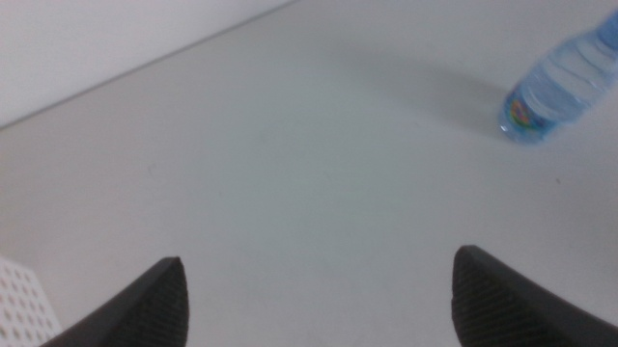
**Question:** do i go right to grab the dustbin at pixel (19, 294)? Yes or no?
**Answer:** No

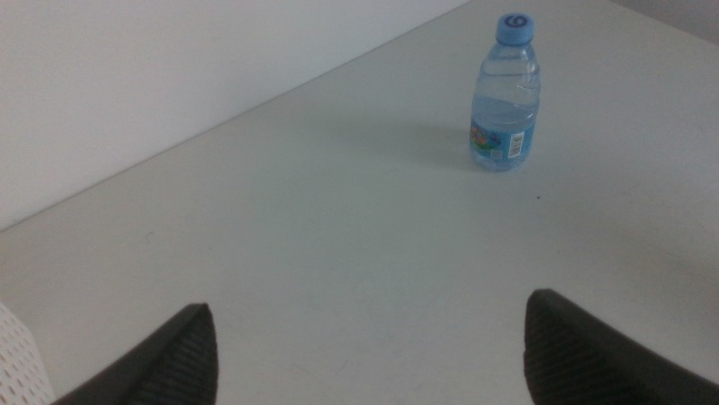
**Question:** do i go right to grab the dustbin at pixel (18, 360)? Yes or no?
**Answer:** No

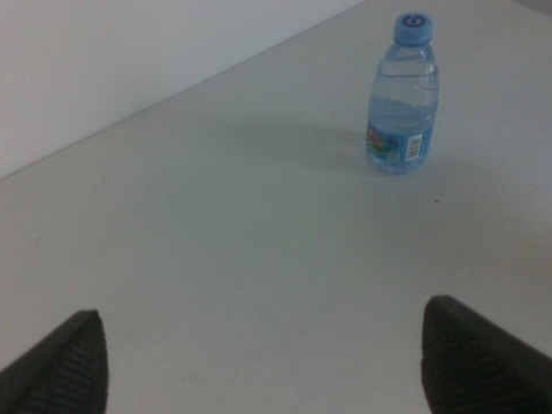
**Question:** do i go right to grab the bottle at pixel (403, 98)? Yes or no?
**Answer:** Yes

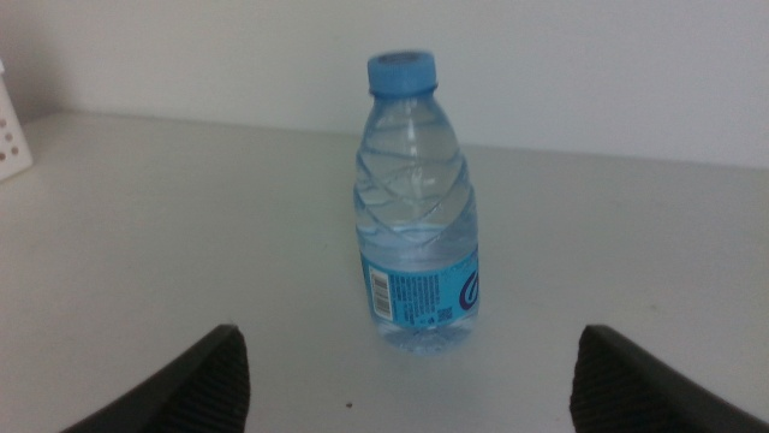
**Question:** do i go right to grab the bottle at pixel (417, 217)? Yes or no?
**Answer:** Yes

